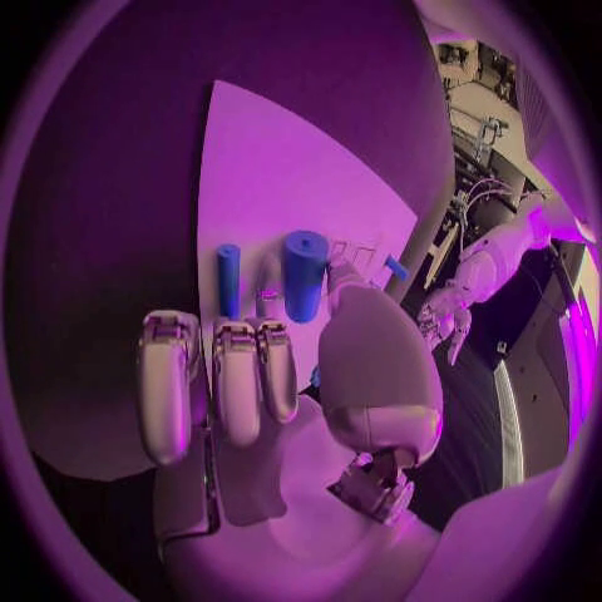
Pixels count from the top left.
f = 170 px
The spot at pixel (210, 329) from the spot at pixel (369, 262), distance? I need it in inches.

Somewhere around 8.5 in.

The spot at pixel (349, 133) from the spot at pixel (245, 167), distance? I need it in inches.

Somewhere around 3.4 in.

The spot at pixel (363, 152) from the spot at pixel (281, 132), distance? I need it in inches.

Somewhere around 3.3 in.

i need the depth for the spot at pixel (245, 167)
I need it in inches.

3.1 in from the camera.

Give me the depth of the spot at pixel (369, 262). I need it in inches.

Maybe 9.1 in.

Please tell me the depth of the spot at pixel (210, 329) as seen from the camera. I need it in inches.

The depth is 4.8 in.

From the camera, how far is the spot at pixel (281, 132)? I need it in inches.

3.1 in or so.

